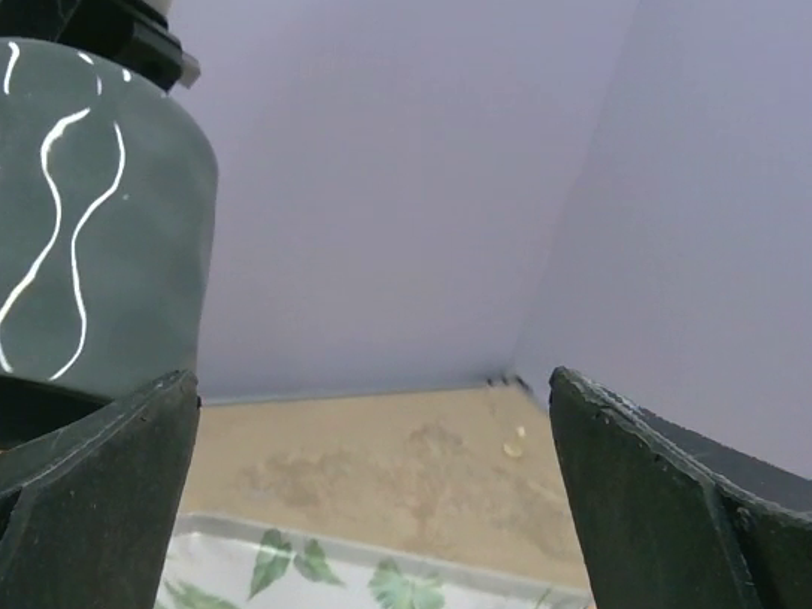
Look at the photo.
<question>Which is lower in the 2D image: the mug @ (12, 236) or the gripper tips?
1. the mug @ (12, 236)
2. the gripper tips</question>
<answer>2</answer>
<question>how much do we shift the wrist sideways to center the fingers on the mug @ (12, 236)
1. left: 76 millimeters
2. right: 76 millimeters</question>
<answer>1</answer>
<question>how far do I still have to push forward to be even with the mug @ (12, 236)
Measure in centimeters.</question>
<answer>2.4 centimeters</answer>
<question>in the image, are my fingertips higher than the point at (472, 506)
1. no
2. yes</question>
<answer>2</answer>
